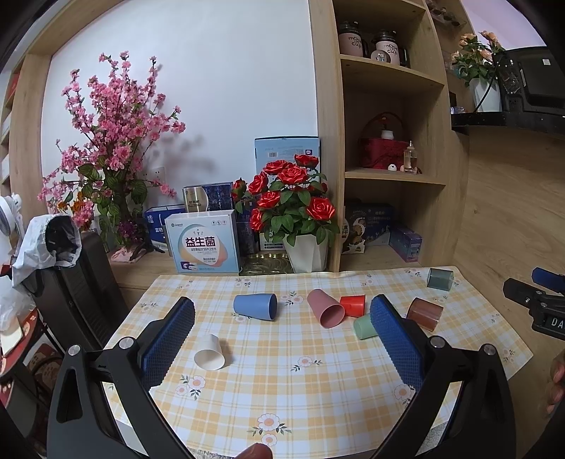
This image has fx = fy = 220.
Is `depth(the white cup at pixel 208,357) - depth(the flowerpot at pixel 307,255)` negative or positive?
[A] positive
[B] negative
B
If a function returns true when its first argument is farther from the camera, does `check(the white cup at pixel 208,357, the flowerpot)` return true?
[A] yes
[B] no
B
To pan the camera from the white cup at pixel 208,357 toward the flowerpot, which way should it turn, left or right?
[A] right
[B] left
A
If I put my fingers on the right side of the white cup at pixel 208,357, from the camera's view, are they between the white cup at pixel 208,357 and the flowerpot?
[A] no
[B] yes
B
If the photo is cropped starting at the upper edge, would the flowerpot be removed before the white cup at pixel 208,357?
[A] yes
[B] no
A
